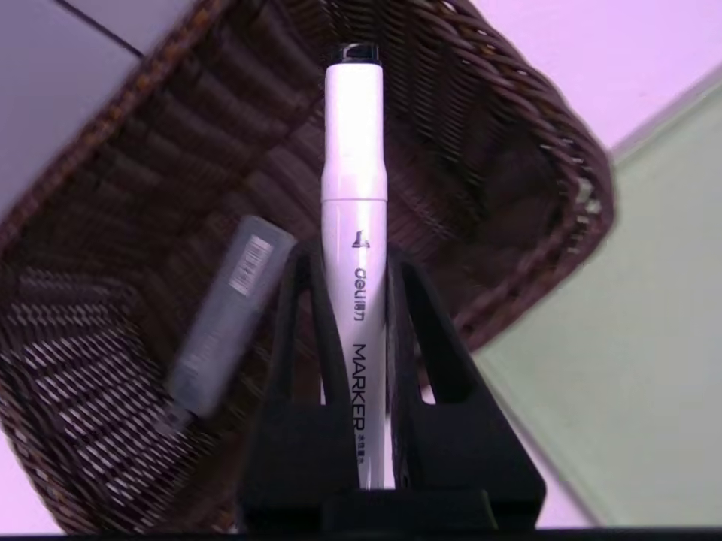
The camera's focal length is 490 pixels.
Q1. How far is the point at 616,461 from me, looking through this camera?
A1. 25.5 cm.

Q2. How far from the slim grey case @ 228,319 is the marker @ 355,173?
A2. 19.3 cm.

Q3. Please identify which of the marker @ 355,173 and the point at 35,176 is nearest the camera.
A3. The marker @ 355,173.

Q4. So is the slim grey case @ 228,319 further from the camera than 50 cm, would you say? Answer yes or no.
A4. No.

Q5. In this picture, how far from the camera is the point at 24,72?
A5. 19.6 cm.

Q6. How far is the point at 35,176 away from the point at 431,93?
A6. 20.9 cm.

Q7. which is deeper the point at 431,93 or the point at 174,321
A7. The point at 174,321.

